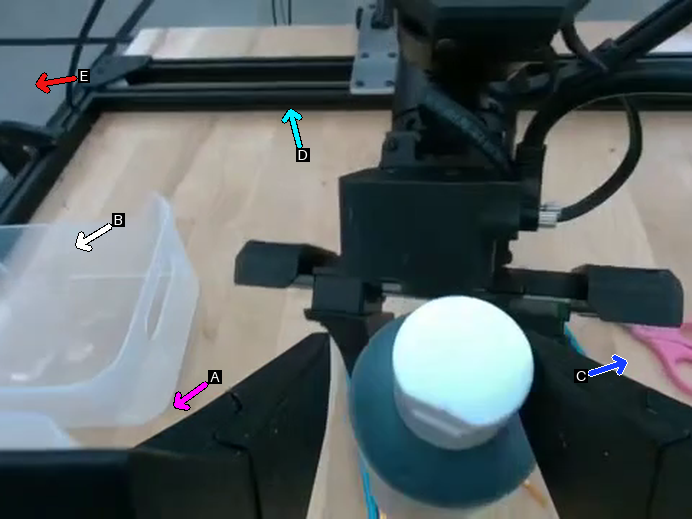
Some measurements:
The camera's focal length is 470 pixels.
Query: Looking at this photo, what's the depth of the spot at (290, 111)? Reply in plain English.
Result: About 50.2 centimeters from the camera.
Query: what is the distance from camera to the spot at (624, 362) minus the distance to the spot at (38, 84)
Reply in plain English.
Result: About -198.4 centimeters.
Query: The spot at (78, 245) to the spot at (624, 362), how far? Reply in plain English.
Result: It's about 43.9 centimeters.
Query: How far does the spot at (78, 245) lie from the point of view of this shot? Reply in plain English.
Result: 41.3 centimeters.
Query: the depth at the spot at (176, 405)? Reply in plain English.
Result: The camera is 31.8 centimeters from the spot at (176, 405).
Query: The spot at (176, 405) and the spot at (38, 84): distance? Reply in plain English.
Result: Estimated: 255.2 centimeters.
